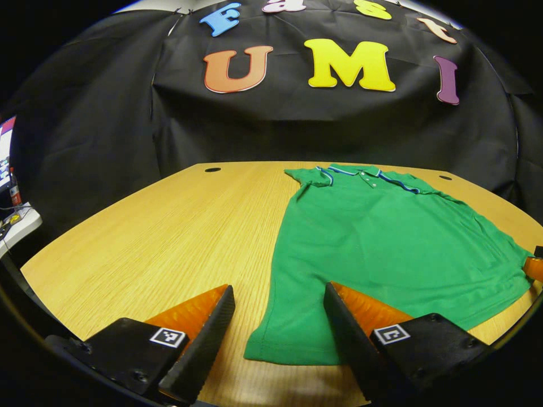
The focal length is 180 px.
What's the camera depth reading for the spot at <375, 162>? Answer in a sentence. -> I'd estimate 0.61 metres.
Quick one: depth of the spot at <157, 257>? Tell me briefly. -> Around 0.18 metres.
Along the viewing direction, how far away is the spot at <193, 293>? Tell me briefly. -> Looks like 0.14 metres.
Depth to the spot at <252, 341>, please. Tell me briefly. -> 0.10 metres, roughly.
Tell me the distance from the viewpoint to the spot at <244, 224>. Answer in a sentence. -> It's 0.25 metres away.
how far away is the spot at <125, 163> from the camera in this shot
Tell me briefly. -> Around 0.56 metres.
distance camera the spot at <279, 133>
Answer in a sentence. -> That's 0.62 metres.
